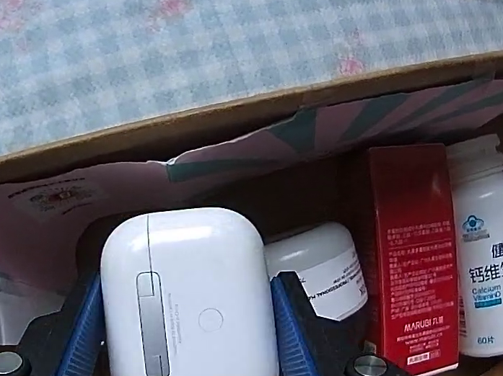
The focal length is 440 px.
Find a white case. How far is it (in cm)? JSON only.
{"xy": [191, 344], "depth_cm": 9.6}
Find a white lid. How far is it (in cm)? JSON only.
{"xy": [476, 155], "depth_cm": 17.7}
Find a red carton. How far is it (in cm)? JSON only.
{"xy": [400, 188], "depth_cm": 17.1}
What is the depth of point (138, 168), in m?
0.12
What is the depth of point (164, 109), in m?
0.21
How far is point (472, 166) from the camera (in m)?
0.18
